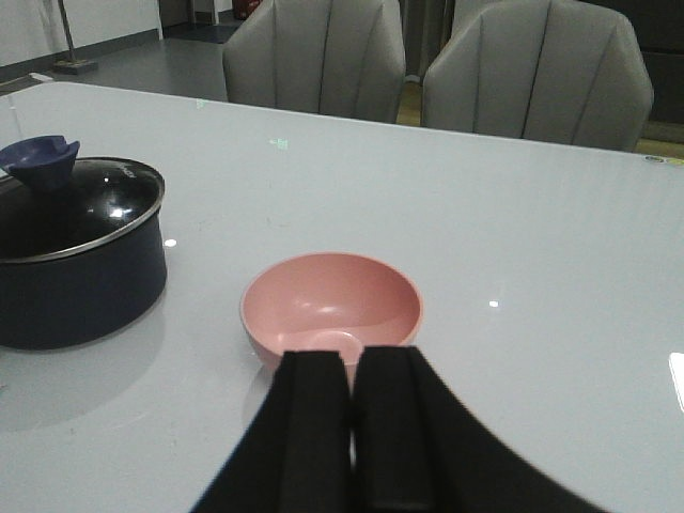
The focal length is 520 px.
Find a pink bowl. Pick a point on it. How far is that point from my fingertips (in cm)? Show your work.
Where the fingertips would meet: at (352, 388), depth ~ 11.7 cm
Pink bowl: at (333, 301), depth ~ 44.5 cm
Forward = object depth - fingertip depth = 44.5 - 11.7 = 32.8 cm
Right of the fingertips ~ -0.8 cm
Down from the fingertips ~ 1.7 cm
Distance = sqrt(forward**2 + right**2 + down**2) = sqrt(32.8**2 + (-0.8)**2 + 1.7**2) = 32.9 cm
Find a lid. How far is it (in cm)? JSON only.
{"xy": [110, 197], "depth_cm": 44.1}
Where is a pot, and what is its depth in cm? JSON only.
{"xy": [83, 266], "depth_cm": 38.7}
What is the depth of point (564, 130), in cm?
114.9
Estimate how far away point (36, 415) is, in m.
0.37
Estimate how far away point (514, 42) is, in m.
1.16
